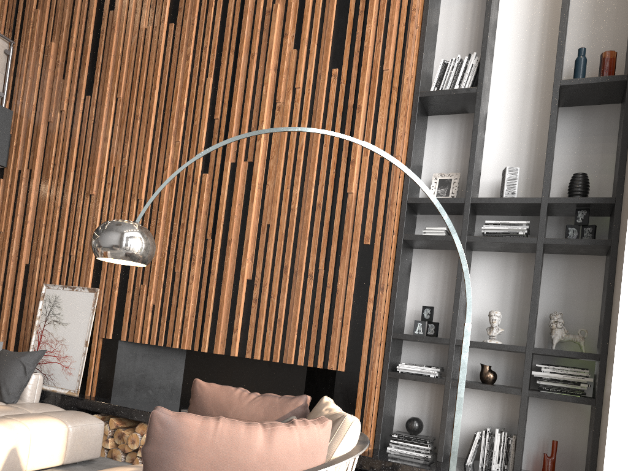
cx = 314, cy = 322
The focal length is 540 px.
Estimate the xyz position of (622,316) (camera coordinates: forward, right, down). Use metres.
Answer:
(3.04, 1.74, -0.03)

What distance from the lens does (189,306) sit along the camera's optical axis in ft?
14.9

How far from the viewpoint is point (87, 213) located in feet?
16.9

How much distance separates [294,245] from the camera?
4226 mm

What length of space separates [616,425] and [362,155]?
2.48 m

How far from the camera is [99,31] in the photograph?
529 centimetres

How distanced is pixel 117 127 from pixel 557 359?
14.3ft

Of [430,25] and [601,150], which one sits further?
[430,25]

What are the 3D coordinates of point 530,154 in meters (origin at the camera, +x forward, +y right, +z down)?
(4.03, 1.62, -1.26)

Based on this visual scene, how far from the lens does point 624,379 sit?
301 cm

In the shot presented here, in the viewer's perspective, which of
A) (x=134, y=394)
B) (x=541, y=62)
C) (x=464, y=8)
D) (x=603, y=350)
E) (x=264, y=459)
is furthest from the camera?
(x=134, y=394)

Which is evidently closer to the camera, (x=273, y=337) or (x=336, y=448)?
(x=336, y=448)

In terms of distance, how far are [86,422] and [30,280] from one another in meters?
1.93

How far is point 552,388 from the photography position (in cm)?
361

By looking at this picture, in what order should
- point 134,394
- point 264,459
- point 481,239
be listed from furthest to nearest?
point 134,394 > point 481,239 > point 264,459

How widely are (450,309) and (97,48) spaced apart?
4266 mm

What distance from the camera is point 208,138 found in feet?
15.2

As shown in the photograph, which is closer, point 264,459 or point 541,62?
point 264,459

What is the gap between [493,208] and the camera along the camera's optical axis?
3907 millimetres

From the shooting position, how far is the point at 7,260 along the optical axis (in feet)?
18.3

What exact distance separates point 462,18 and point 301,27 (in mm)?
1301

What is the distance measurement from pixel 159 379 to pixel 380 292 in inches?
92.8

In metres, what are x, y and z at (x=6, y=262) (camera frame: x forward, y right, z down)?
(5.57, -3.19, -0.62)
